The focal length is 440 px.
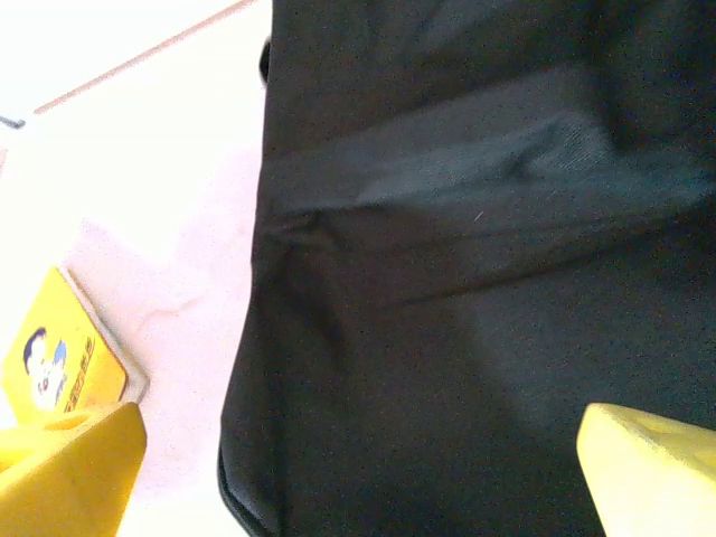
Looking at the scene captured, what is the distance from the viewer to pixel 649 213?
0.167 m

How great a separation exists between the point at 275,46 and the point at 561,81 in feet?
0.542

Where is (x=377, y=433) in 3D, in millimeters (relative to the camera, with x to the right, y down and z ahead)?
(10, 79, 210)

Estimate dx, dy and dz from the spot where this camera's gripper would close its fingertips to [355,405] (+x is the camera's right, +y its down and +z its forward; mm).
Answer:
(-2, 35, 126)

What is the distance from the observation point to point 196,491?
0.314 m

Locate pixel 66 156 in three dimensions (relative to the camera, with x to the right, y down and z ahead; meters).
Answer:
(-0.371, -0.144, 0.558)

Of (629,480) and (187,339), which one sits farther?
(187,339)

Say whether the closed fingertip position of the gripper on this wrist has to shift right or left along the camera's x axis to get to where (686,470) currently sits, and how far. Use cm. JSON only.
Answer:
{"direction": "right", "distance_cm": 4.8}

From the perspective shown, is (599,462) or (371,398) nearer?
(599,462)

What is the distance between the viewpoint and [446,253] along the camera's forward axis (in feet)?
0.680

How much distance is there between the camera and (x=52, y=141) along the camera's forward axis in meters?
0.592

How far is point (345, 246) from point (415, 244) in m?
0.042

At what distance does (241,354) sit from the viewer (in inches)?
10.19

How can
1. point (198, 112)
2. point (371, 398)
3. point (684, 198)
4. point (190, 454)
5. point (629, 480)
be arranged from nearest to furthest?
point (629, 480)
point (684, 198)
point (371, 398)
point (190, 454)
point (198, 112)

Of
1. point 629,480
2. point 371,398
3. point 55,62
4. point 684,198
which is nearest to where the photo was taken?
point 629,480

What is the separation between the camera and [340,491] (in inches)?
8.38

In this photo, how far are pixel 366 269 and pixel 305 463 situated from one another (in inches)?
4.16

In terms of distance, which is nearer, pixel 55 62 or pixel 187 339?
pixel 187 339

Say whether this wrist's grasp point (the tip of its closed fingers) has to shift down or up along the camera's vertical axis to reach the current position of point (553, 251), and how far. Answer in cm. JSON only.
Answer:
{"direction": "up", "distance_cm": 4.1}

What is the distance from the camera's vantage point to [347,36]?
0.773 feet

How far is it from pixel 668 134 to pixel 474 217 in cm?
7.7

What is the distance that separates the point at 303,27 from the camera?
246 millimetres

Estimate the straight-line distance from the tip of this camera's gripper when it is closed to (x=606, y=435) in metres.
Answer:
0.048

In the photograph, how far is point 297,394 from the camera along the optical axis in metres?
0.242

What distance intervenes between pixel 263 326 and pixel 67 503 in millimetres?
193

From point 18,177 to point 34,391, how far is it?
35.0cm

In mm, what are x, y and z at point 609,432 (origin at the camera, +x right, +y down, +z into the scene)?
(49, 31, 83)
